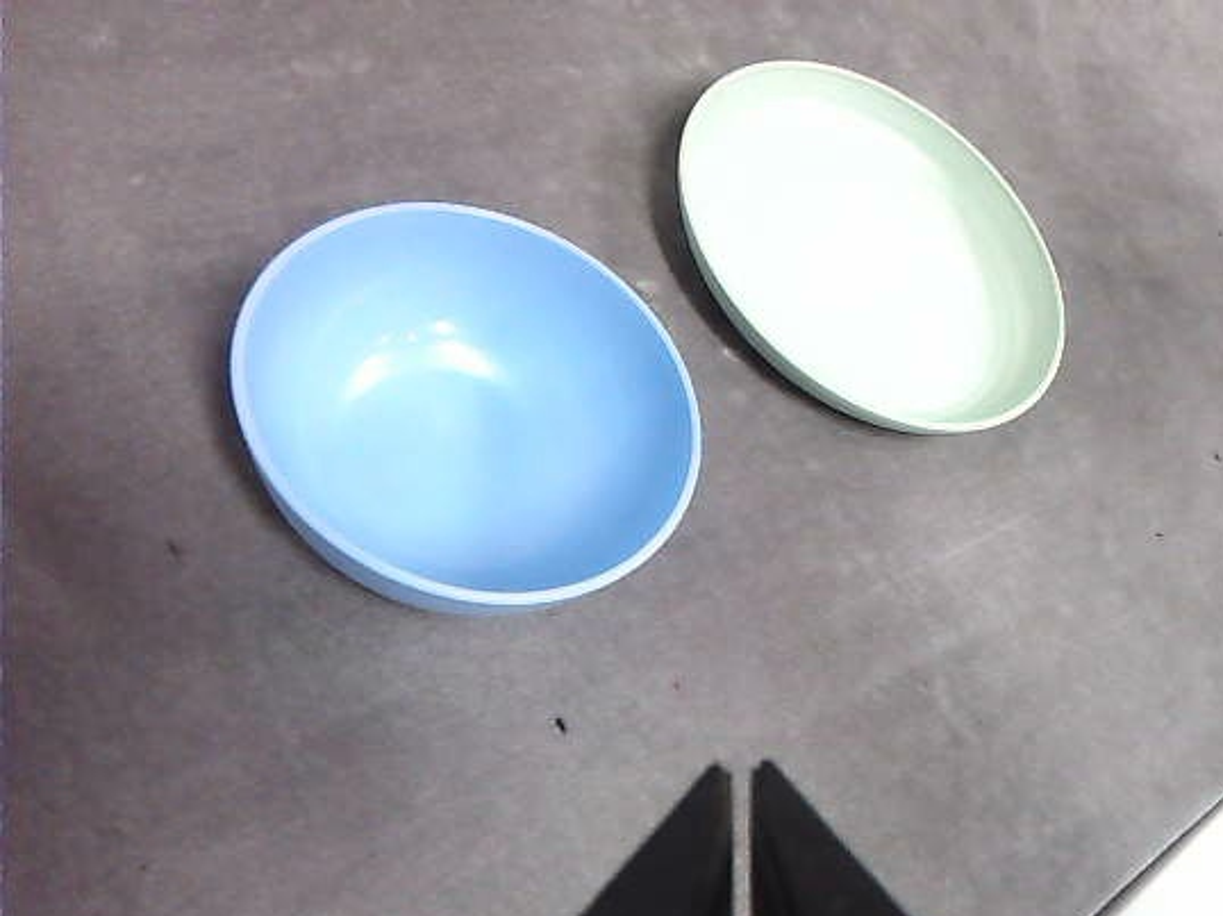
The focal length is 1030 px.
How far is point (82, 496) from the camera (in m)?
0.30
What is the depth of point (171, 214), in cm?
34.6
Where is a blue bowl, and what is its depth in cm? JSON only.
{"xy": [467, 407], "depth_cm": 35.0}
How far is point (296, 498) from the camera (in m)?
0.27
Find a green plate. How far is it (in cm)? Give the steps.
Pixel: (869, 242)
Edges: (705, 89), (1027, 411)
Size in the image = sqrt((1027 - 705)^2 + (411 - 89)^2) = 455 px
Real size ≈ 20.0 cm
Distance from the camera = focal length * real size / size in the image = 1030 * 20.0 / 455 = 45.3 cm
